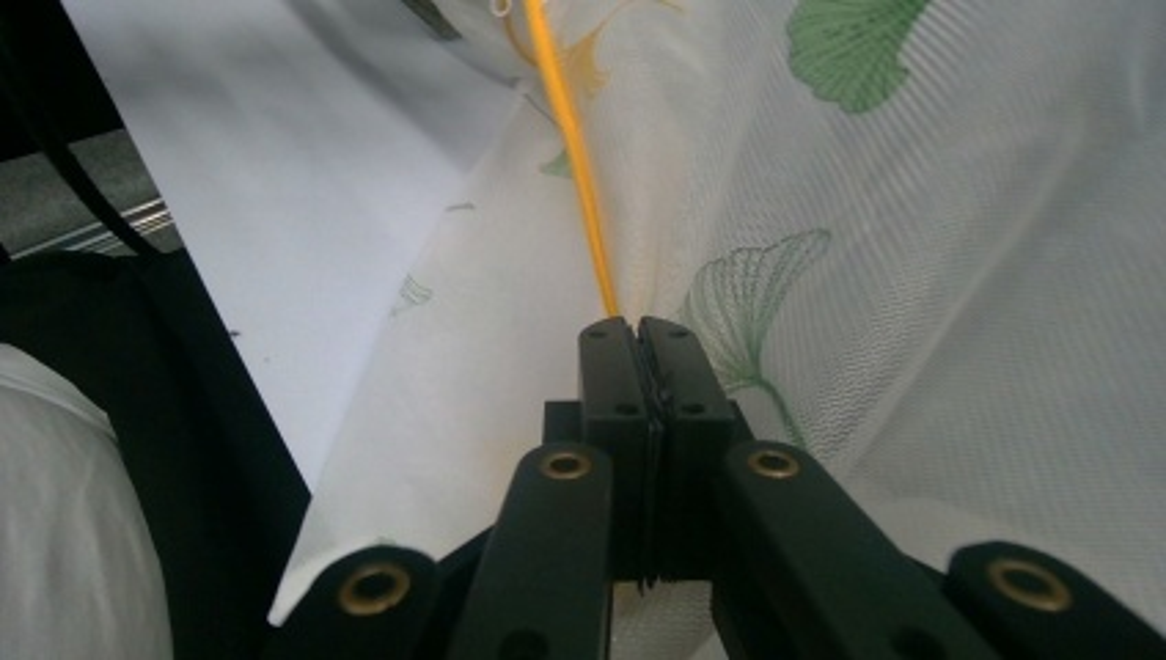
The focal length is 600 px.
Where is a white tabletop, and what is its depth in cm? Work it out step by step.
Position in the image: (279, 152)
Endpoints: (187, 243), (513, 79)
Apparent size = √((513 − 187)² + (243 − 79)²) = 365 px
Real size ≈ 17.3 cm
Distance from the camera = focal length × real size / apparent size = 600 × 17.3 / 365 = 28.4 cm
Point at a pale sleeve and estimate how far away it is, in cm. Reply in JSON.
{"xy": [61, 537], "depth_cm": 20.2}
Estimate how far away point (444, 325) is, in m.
0.224
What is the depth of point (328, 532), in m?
0.185
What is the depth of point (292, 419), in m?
0.203
